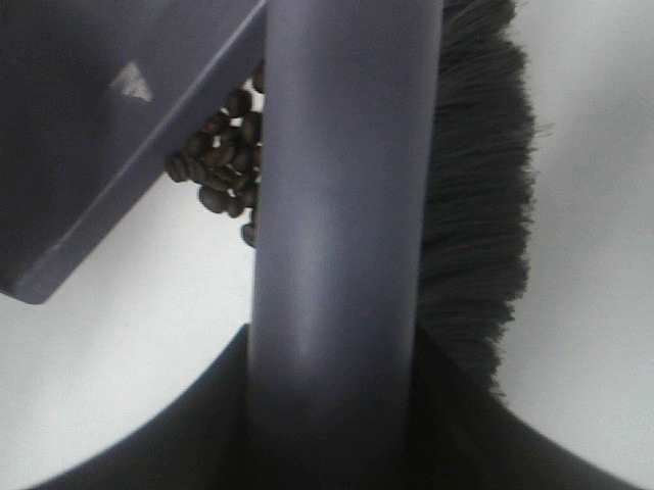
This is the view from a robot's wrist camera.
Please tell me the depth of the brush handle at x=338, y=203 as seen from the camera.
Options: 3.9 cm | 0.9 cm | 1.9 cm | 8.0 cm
8.0 cm
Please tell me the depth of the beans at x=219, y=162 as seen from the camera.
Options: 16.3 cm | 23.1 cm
16.3 cm
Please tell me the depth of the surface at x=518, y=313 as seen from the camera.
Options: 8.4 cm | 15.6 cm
15.6 cm
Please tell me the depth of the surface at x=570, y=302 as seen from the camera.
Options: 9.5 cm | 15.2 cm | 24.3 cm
15.2 cm
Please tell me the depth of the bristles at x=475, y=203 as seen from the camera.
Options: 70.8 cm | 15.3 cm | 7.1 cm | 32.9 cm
15.3 cm
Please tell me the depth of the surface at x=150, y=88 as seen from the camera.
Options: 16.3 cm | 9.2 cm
16.3 cm
